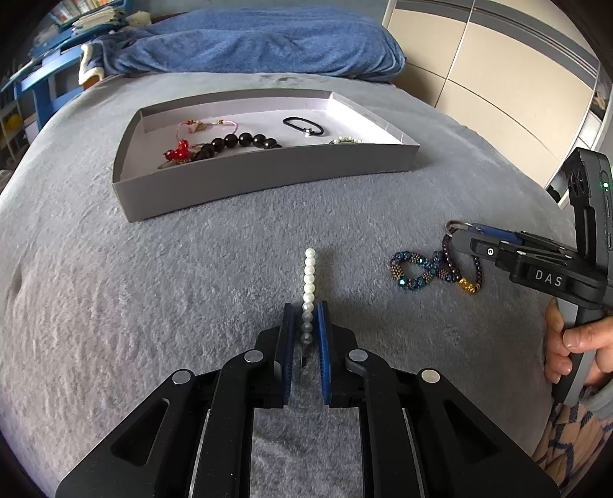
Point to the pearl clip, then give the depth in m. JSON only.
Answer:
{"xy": [308, 276], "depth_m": 0.130}

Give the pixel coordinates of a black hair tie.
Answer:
[303,126]

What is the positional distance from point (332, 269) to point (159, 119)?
0.282 metres

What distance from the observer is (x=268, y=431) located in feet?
0.260

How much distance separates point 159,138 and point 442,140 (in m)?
0.515

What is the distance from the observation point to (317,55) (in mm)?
694

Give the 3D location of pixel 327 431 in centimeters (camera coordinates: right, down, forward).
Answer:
(0.9, 7.9, 8.3)

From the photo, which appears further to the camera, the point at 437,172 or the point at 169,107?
the point at 437,172

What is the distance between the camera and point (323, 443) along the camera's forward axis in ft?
0.258

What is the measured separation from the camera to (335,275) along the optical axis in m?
0.138

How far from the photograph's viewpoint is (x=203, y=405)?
0.061 meters

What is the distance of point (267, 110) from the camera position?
0.293m

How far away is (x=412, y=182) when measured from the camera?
0.774 feet

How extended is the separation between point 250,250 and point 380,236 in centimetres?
9.2

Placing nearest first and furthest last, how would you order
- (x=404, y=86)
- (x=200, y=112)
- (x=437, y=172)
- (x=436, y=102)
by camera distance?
1. (x=200, y=112)
2. (x=437, y=172)
3. (x=436, y=102)
4. (x=404, y=86)

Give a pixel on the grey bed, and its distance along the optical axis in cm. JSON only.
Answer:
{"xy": [161, 291], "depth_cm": 11.1}

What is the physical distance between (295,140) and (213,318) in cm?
21.1

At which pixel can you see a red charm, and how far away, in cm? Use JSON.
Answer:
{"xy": [177, 153], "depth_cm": 16.7}

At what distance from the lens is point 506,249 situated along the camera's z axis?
122 millimetres

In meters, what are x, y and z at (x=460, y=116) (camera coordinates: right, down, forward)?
(0.950, -0.846, 1.043)

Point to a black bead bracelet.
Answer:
(238,144)

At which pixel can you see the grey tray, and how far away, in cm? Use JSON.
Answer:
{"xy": [268, 172], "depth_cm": 16.5}

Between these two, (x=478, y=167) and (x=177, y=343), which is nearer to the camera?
(x=177, y=343)
